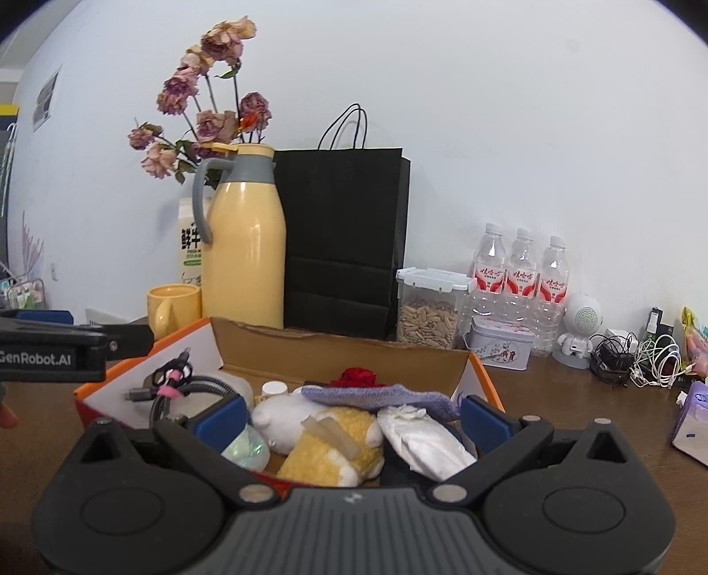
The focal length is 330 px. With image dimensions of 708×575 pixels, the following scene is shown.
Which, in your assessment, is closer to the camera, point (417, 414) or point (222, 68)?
point (417, 414)

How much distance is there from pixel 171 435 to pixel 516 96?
0.718 m

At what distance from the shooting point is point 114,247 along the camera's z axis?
88.9cm

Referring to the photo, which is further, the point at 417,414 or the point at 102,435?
the point at 417,414

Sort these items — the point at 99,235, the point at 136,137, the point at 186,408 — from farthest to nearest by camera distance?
the point at 99,235 → the point at 136,137 → the point at 186,408

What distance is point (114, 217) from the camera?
2.821 feet

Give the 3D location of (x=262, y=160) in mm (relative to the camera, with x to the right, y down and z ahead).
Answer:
(-143, -244, 450)

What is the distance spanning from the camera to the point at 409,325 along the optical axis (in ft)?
1.745

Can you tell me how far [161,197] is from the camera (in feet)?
2.554

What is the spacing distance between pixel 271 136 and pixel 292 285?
1.182 feet

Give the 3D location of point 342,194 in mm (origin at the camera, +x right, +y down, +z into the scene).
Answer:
(-22, -212, 533)

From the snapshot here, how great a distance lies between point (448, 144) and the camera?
0.551 metres

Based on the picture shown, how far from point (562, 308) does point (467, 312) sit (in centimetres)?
19.2

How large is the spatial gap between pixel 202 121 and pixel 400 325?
1.621ft

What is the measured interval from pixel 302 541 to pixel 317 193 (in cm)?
57.1

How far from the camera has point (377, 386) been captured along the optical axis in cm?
34.7

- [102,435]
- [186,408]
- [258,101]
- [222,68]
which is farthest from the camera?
[222,68]

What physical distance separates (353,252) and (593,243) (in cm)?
47.4

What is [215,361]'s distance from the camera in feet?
1.302

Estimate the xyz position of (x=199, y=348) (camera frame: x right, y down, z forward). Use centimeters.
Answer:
(-18.8, 3.5, 36.6)

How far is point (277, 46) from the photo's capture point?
1.887 feet

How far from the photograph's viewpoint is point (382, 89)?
552mm

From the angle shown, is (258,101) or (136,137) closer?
(258,101)
